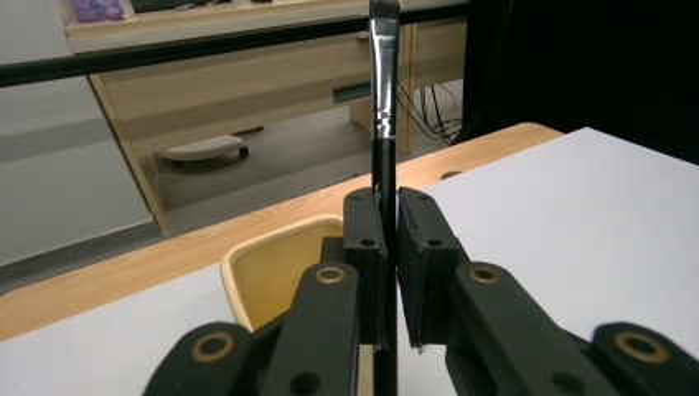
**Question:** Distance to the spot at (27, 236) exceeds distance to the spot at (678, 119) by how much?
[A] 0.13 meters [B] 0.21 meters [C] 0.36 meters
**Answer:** B

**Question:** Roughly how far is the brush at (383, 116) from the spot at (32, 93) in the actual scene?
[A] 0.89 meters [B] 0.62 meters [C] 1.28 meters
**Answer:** C

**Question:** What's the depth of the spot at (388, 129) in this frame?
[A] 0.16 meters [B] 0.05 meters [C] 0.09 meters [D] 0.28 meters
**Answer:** C

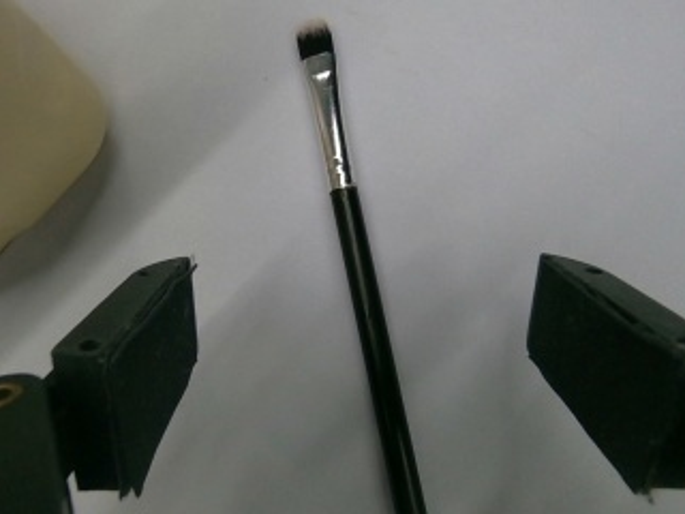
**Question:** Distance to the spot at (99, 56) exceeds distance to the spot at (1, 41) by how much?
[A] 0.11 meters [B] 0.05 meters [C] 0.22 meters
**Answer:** B

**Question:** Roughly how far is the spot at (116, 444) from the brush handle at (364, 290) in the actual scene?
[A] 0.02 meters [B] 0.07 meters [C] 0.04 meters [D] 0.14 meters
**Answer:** B

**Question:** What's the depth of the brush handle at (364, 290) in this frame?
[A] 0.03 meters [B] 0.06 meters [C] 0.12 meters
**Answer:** C

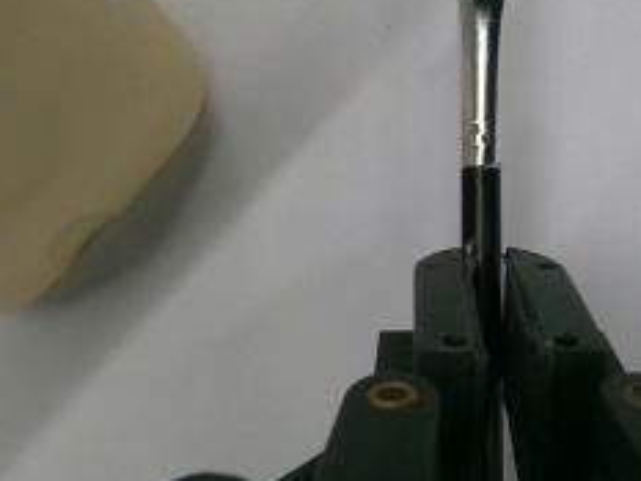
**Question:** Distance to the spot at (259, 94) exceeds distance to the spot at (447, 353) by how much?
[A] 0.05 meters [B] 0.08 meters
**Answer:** B

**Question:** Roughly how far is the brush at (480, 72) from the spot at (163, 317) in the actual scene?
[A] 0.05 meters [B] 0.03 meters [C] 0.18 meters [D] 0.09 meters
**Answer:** D

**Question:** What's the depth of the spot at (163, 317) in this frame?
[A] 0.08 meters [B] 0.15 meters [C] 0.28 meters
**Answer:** B

